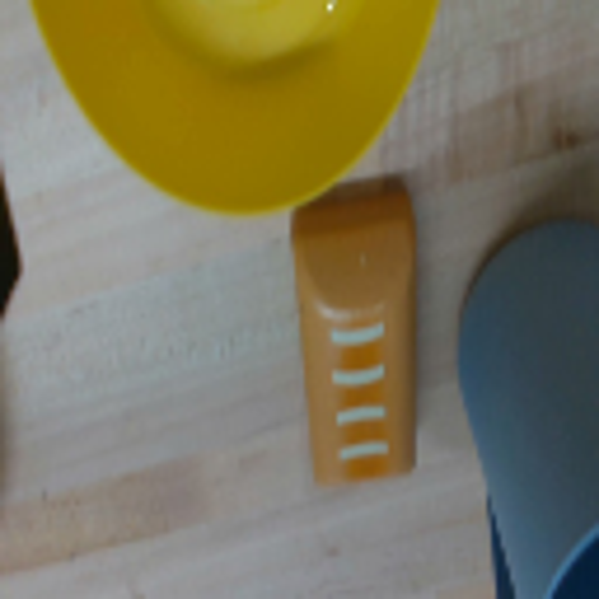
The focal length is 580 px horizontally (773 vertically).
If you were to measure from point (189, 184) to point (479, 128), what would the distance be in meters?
0.104

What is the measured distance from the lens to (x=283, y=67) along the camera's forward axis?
194mm

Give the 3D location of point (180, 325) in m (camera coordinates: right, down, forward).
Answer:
(-0.048, 0.008, 0.232)

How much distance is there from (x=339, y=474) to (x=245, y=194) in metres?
0.103

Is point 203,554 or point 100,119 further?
point 203,554

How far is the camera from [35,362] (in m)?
0.236

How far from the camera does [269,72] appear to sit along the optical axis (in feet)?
0.635

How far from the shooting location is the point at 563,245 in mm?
207

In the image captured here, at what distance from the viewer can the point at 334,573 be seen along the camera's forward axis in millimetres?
295

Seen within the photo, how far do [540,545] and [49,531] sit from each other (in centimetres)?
21.9

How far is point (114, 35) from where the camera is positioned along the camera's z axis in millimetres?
177

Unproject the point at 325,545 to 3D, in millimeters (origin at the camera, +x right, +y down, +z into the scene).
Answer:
(12, 92, 287)

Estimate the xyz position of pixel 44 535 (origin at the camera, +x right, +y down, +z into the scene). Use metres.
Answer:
(-0.121, 0.084, 0.276)

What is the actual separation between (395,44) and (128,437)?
16.6 centimetres

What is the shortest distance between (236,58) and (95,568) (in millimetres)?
201

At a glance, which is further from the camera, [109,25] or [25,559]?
[25,559]

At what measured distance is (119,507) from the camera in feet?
0.888

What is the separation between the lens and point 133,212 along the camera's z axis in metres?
0.212

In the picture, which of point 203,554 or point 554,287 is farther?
point 203,554

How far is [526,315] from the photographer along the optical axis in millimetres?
195

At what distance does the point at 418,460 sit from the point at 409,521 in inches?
1.16
